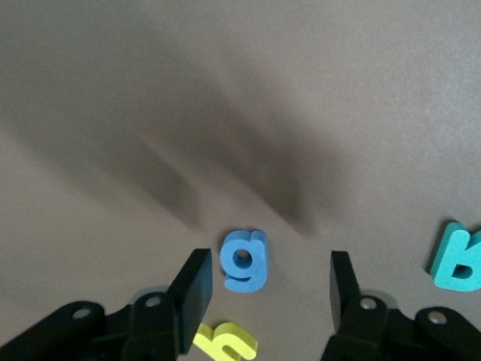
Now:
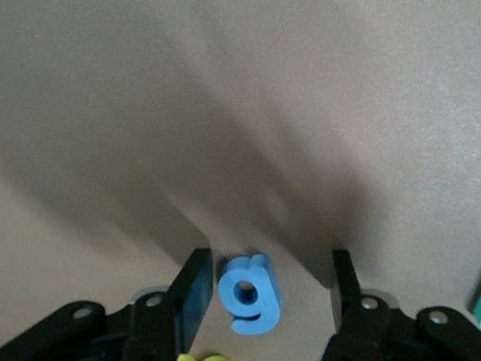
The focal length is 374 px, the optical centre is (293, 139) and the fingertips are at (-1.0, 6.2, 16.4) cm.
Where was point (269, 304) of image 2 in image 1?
[260, 269]
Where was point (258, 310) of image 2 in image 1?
[250, 273]
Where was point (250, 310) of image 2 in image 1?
[244, 273]
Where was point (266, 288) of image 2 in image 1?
[260, 256]
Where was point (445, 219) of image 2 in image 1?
[401, 199]
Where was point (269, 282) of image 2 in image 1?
[263, 251]
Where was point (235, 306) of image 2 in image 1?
[231, 268]
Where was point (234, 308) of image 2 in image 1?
[230, 270]
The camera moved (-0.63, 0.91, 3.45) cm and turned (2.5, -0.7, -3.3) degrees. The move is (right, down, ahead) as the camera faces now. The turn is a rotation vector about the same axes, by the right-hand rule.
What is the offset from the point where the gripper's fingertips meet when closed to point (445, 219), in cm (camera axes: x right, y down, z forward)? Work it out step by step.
In image 1: (401, 199)
Lens distortion: small
Corrected for the turn = (401, 199) rotated by (-2.5, 0.7, 3.3) degrees = (403, 222)
Shift in x = 403 - 445 = -42 px
Pixels from centre = 403 - 293 = 110 px
Depth = (focal length × move right - pixels from centre × move ahead) / shift = (374 × (-0.63) - 110 × 3.45) / (-42) = (-235.62 - 379.5) / (-42) = -615.12 / (-42) = 14.6 cm
Right of the camera = (x - centre x) × depth / focal length = (445 - 293) × 14.6 / 374 = 5.9 cm
Down from the camera = (y - centre y) × depth / focal length = (219 - 139) × 14.6 / 374 = 3.1 cm
Offset = (right, down, depth) - fingertips = (5.9, 3.1, 14.6) - (-1.0, 6.2, 16.4) = (6.9, -3.1, -1.8) cm
Would closing now pinch that exact spot? no
